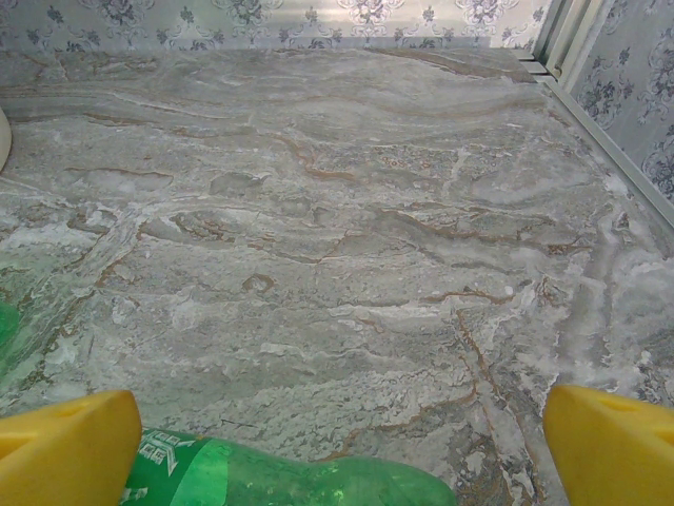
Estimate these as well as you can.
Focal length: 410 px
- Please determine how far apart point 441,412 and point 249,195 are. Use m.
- 0.157 metres.
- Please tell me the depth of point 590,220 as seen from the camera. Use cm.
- 23.8 centimetres.
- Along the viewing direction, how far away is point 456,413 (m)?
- 0.163 metres.
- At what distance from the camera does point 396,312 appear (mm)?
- 193 millimetres.
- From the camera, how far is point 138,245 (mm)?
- 214 millimetres.
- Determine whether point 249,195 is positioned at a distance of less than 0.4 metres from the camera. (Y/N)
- Y.
